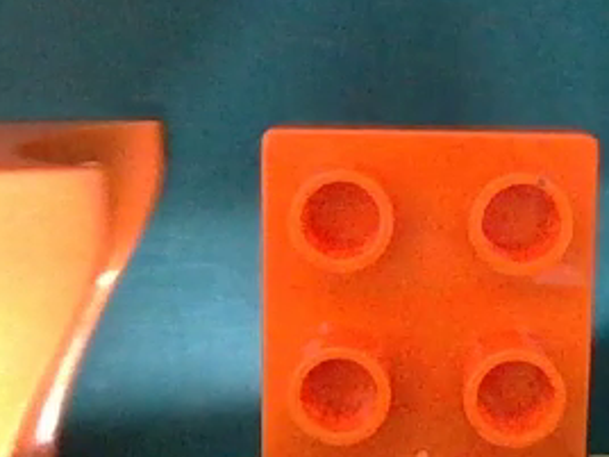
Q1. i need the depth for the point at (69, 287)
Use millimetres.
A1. 96 mm

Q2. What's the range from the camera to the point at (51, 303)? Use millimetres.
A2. 97 mm

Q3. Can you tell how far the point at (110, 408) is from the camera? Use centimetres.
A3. 13.4 cm

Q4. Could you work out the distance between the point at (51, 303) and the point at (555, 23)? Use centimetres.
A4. 7.2 cm

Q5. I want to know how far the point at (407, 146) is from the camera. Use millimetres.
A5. 79 mm

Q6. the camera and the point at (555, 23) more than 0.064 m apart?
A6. yes

